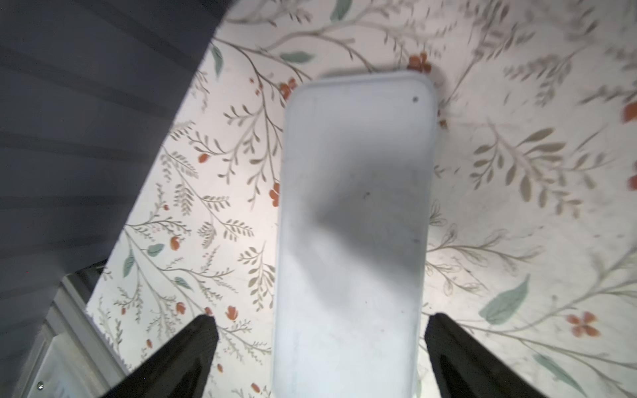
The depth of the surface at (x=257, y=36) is 7 inches.
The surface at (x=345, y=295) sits 5 inches from the camera.
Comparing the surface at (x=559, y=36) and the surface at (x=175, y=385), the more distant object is the surface at (x=559, y=36).
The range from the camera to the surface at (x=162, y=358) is 3 inches.
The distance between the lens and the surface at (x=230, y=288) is 8 inches.
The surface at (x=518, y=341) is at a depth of 5 inches.
